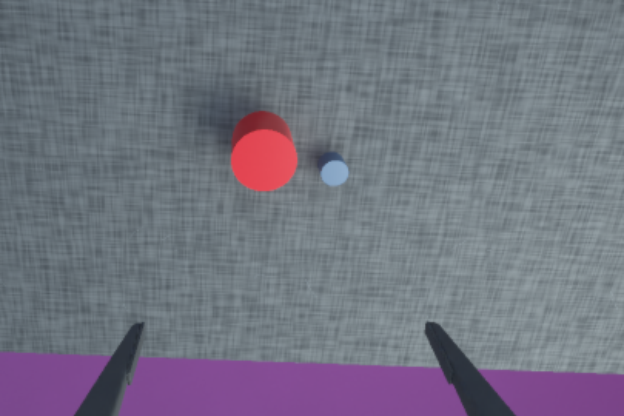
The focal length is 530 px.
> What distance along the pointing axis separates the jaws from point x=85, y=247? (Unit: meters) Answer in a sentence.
The axial distance from the jaws to point x=85, y=247 is 0.289 meters.
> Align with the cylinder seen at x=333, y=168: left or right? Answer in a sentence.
To center on the cylinder seen at x=333, y=168, the arm must translate right.
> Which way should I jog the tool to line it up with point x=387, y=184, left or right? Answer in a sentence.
With respect to the fingers, point x=387, y=184 is located on the right.
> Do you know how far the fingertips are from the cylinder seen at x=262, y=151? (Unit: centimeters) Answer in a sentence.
The Euclidean distance from the gripper fingertips to the cylinder seen at x=262, y=151 is 24.1 centimeters.
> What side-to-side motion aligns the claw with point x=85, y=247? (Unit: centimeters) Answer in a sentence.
The left/right displacement of point x=85, y=247 relative to the tool tip is 16.6 centimeters to the left.
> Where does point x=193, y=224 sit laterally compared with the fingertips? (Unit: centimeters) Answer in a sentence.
Laterally, point x=193, y=224 lies away from the gripper tips by 6.4 centimeters to the left.
